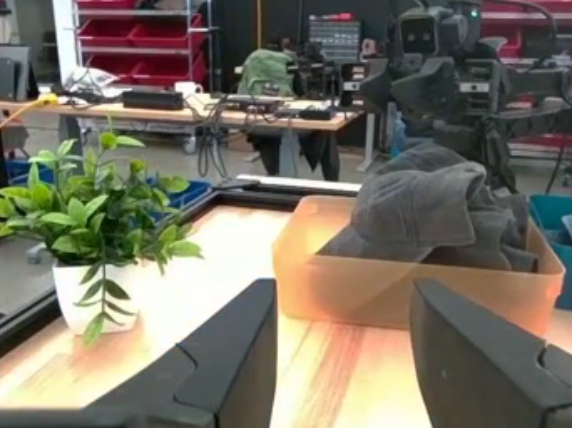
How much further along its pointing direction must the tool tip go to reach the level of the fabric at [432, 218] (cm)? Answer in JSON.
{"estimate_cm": 33.2}
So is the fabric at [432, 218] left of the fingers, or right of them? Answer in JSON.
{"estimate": "right"}
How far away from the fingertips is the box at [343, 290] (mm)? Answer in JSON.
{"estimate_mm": 380}
